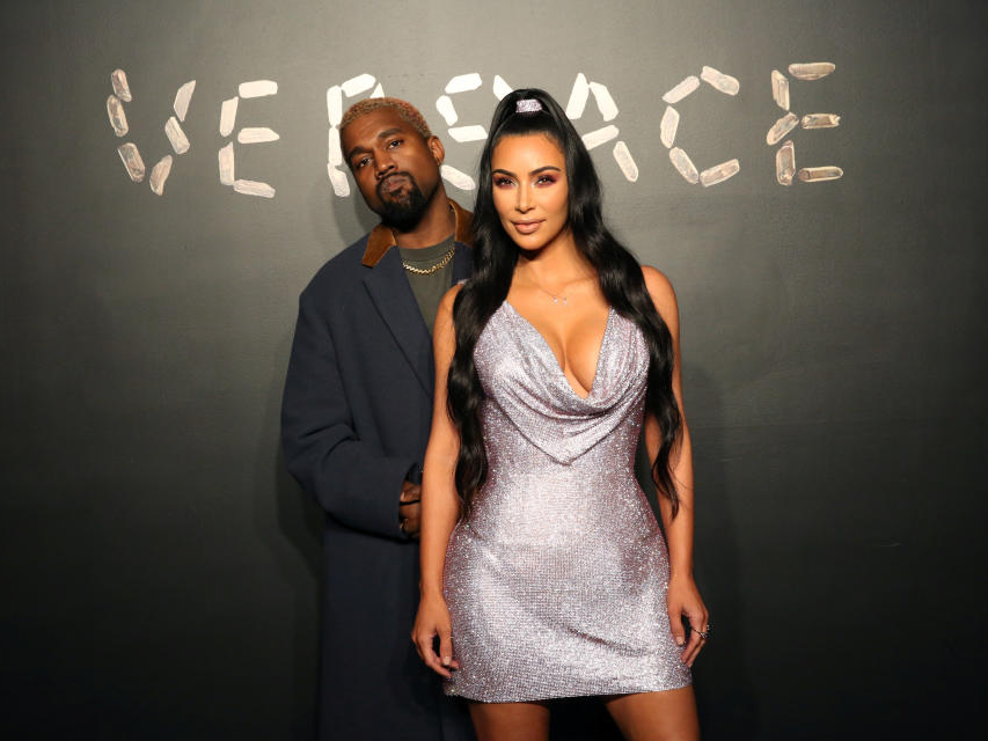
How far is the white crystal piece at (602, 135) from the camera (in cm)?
288.9
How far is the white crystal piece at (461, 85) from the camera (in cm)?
289.6
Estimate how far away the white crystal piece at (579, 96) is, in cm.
287.9
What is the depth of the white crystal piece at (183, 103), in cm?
295.3
